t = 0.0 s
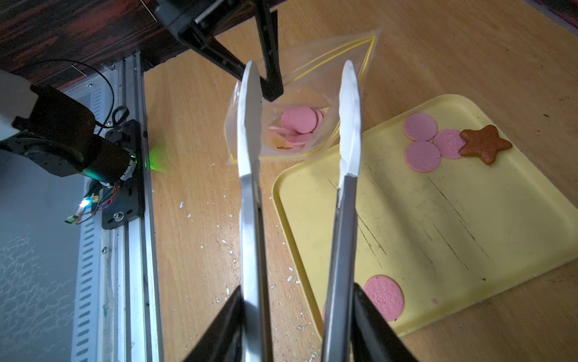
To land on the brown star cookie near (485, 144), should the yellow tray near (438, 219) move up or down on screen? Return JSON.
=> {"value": "up"}
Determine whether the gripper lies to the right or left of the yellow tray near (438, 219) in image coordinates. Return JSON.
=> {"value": "left"}
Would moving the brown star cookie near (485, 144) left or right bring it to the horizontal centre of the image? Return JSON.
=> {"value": "left"}
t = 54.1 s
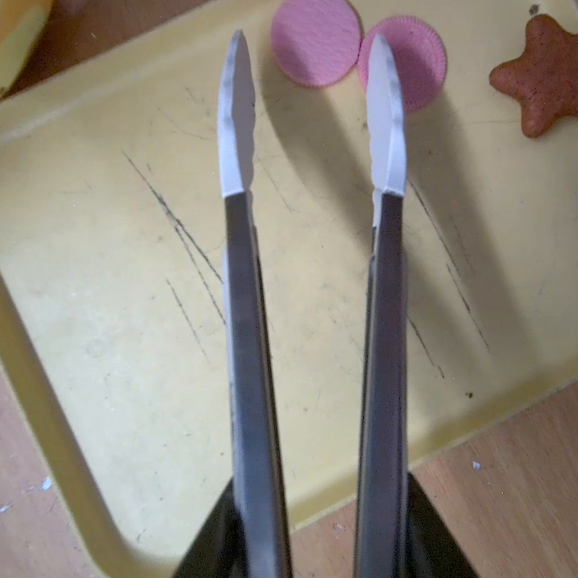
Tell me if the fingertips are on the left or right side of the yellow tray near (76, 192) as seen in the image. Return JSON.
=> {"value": "right"}
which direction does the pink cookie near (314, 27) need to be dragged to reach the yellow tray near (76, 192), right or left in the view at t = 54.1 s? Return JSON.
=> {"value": "left"}
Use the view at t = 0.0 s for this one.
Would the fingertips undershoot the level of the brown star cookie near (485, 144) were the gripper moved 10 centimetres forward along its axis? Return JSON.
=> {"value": true}
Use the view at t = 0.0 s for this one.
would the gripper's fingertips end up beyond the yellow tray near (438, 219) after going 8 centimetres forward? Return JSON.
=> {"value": false}
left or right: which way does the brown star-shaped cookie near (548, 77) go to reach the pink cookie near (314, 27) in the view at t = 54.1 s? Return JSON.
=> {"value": "left"}
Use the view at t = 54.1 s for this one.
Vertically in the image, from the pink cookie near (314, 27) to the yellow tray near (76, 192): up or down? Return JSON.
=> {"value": "down"}
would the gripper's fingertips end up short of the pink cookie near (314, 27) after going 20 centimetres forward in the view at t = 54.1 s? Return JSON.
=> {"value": false}
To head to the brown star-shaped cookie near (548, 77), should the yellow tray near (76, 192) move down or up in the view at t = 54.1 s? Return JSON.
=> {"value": "up"}
